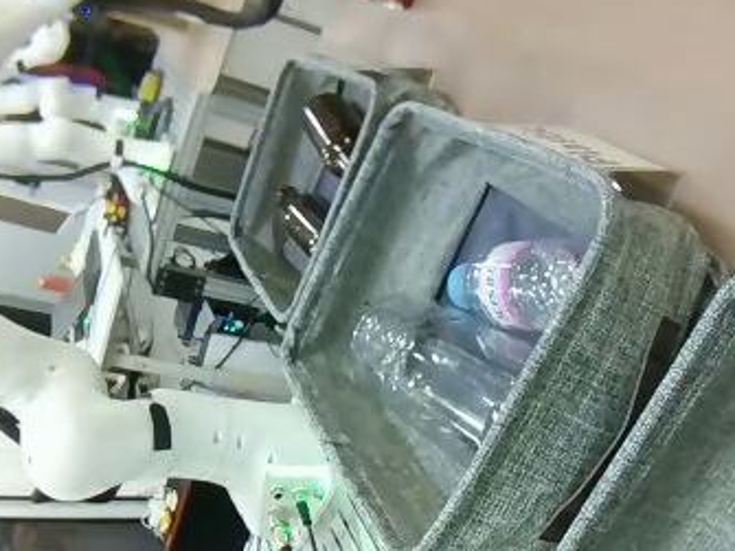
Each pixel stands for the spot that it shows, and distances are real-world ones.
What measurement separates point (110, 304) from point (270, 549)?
1.74 m

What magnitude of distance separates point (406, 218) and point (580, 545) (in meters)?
0.35

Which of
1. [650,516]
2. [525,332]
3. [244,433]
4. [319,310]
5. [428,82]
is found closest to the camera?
[650,516]

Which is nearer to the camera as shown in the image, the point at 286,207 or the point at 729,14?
the point at 729,14

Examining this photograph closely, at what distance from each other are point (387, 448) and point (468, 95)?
314 millimetres

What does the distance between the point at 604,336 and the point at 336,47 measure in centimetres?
69.4

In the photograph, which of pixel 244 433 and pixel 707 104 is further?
pixel 244 433

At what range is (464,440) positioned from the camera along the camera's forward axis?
1.744ft

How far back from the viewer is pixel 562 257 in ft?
1.48

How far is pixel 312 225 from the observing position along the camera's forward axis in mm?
792

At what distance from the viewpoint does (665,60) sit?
46.4 cm

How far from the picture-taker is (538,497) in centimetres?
37.6

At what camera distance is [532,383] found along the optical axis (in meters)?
0.36

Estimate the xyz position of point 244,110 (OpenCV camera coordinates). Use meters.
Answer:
(-0.438, -0.598, 2.808)

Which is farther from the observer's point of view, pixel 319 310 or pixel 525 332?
pixel 319 310

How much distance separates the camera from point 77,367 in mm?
880

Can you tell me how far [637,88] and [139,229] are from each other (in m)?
2.32

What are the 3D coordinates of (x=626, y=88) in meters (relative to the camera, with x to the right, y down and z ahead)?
(0.167, -0.125, 0.492)

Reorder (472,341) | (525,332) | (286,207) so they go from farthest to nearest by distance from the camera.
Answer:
(286,207) > (472,341) > (525,332)

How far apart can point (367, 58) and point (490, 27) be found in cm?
23.8

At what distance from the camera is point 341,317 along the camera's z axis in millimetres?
636

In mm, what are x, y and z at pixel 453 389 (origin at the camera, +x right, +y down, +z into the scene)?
(61, 80, 555)

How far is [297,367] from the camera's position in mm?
601
